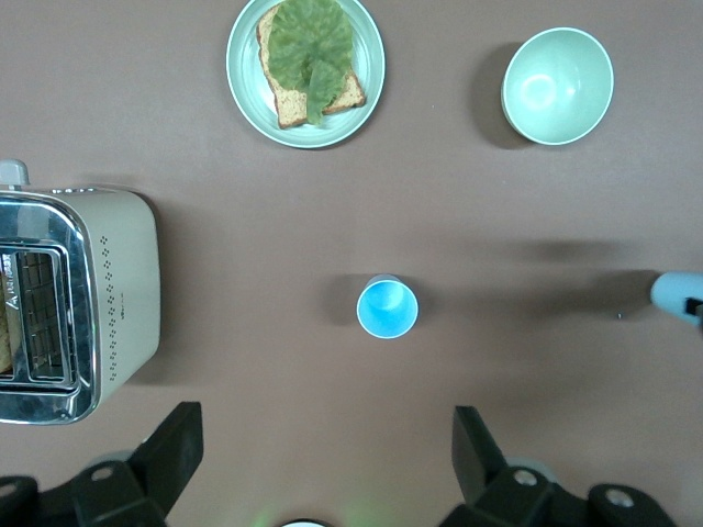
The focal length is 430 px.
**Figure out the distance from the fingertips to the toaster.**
37.9 cm

